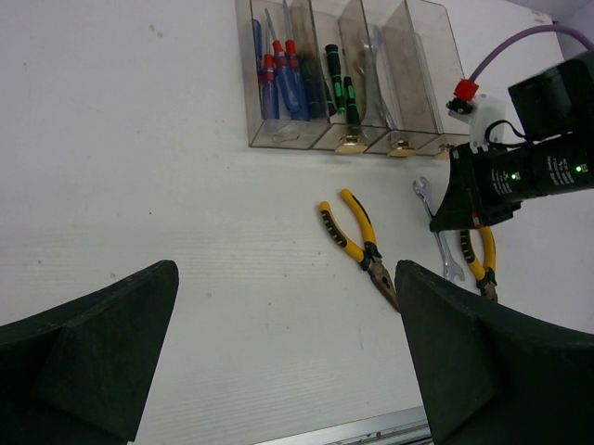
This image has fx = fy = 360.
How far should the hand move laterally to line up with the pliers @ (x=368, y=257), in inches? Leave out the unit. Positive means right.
+3.5

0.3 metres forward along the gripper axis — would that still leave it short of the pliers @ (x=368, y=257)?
No.

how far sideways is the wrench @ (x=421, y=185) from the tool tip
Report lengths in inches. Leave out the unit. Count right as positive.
+7.0

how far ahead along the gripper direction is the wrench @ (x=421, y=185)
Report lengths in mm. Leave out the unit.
285

